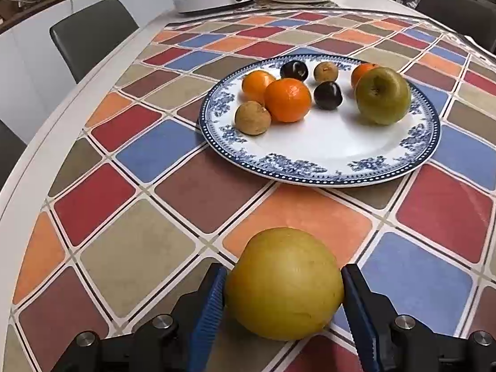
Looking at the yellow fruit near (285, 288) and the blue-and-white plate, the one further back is the blue-and-white plate.
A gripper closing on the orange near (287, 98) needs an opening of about 1.5 in.
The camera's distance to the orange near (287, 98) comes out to 8.1 in.
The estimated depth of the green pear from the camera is 7.7 in.
